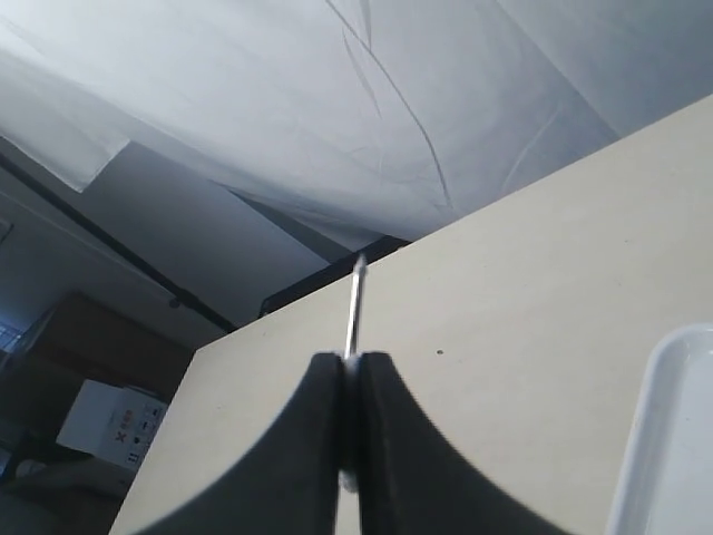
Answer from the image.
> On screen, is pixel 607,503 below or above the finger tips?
below
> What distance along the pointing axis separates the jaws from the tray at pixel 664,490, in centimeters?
14.5 cm
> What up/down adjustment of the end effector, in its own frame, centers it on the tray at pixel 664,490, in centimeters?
down: 17.1 cm
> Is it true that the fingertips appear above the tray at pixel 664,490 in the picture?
yes
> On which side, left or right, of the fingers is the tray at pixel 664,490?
right
